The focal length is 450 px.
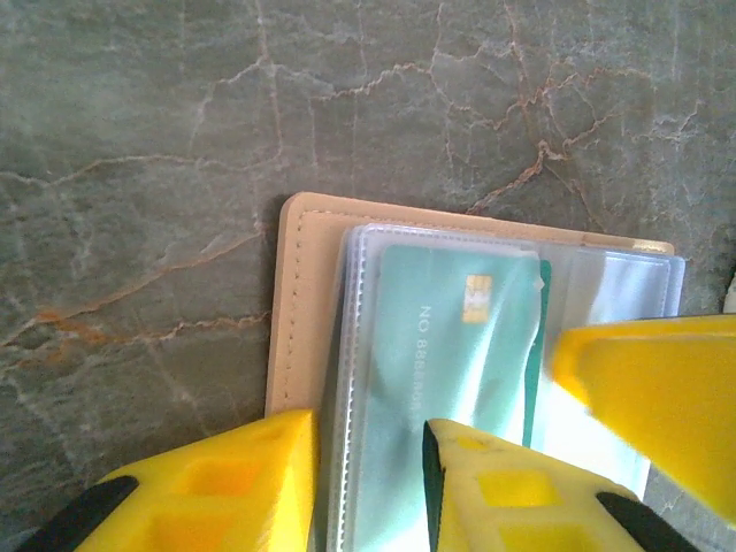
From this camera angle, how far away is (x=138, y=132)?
73 mm

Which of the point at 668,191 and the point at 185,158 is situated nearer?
the point at 185,158

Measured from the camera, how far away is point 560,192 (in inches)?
5.43

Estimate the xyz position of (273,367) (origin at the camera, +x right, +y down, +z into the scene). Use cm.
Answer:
(-1.8, 1.8, 8.9)

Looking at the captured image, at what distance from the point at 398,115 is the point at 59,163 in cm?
6.6

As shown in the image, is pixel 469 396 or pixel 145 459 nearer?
pixel 145 459

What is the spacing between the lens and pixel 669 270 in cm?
16.4

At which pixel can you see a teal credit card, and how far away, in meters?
(461, 334), 0.101 meters

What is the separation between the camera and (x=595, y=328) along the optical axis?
0.121 metres

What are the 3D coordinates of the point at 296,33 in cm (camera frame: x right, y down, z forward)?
(-1.3, -4.6, 8.6)

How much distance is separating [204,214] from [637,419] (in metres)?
0.093

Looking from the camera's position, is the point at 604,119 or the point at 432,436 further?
the point at 604,119

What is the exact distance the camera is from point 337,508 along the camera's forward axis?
9.3cm

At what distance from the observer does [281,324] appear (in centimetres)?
8.9

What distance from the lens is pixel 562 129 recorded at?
13.5 cm

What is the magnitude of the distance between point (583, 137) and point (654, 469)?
15.4cm

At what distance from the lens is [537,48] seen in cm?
12.5

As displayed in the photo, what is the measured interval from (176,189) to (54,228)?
0.062ft
